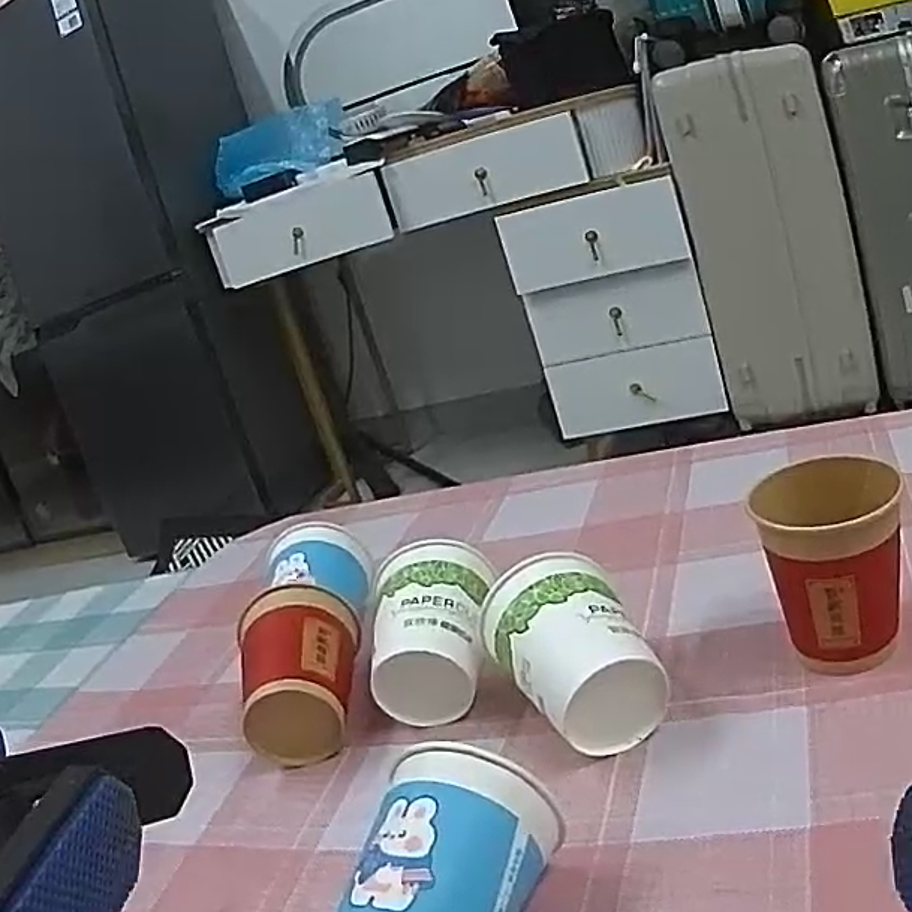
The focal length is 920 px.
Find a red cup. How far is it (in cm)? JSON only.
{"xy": [834, 569], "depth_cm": 38.6}
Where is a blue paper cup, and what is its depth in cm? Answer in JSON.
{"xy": [453, 861], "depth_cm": 30.2}
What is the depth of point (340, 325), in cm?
240.7
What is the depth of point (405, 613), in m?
0.477
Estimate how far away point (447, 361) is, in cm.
242.1
